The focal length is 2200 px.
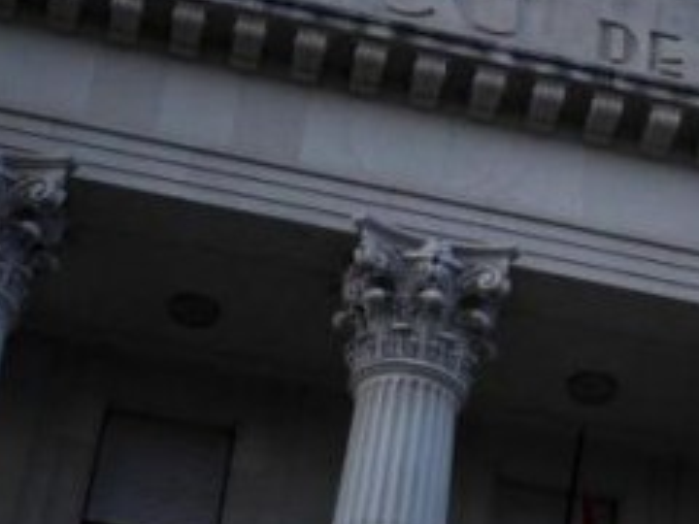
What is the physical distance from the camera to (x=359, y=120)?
23114mm

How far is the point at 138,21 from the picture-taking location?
22.9 m

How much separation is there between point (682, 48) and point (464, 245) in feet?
12.4

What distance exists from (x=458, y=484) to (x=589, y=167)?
4327 mm

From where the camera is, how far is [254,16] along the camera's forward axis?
22.7 m

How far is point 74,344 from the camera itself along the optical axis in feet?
83.4

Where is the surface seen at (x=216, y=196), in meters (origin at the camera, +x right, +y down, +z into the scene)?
(-1.34, -0.67, 22.54)

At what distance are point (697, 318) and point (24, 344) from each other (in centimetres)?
766

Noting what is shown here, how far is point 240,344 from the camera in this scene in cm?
2502

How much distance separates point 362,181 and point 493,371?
317 cm

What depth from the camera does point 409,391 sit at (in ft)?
71.1

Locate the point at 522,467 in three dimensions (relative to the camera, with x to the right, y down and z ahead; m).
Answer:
(2.02, 2.40, 25.69)

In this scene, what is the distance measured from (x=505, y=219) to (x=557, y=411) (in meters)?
3.40

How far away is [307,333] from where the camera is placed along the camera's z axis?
966 inches

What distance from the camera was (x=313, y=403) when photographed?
83.9ft

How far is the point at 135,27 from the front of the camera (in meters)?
22.9

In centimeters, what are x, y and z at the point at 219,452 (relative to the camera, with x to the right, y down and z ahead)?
(-147, 218, 2544)

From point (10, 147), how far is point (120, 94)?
1.27 metres
